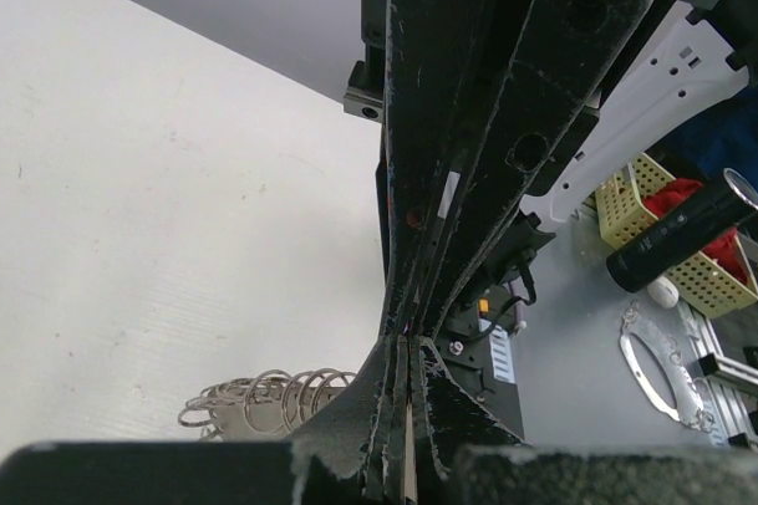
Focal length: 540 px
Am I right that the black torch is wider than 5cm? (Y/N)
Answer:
Y
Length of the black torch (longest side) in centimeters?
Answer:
21.6cm
